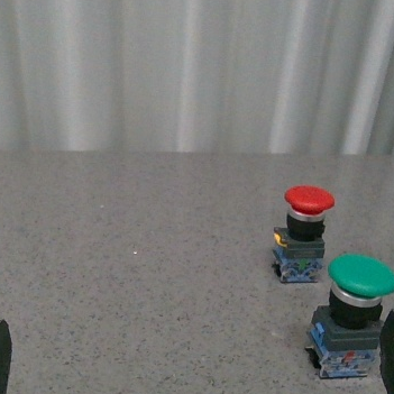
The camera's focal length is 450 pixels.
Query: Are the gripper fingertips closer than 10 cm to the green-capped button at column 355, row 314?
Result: No
